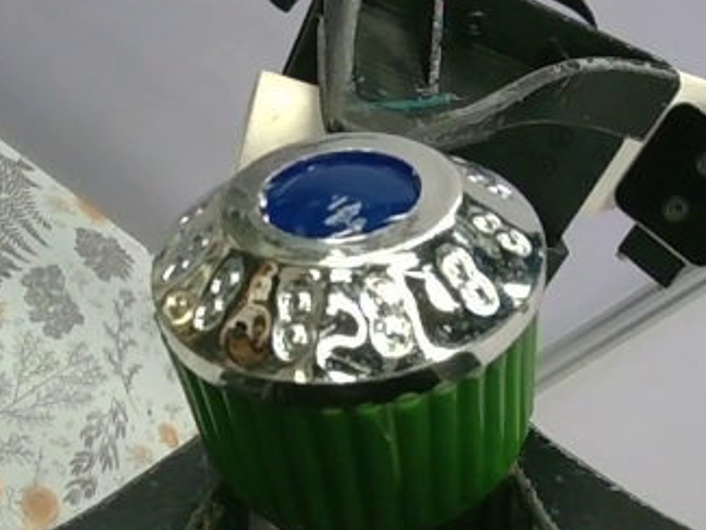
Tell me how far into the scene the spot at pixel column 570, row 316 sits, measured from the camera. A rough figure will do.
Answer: 96 cm
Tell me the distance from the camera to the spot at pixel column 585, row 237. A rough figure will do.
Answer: 90 cm
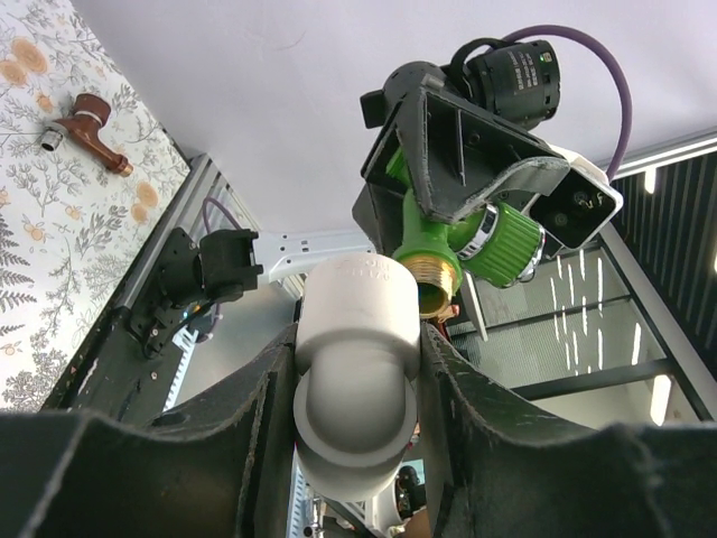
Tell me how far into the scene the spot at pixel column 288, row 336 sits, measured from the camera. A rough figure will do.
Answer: 12 cm
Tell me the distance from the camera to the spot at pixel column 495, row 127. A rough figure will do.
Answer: 22 cm
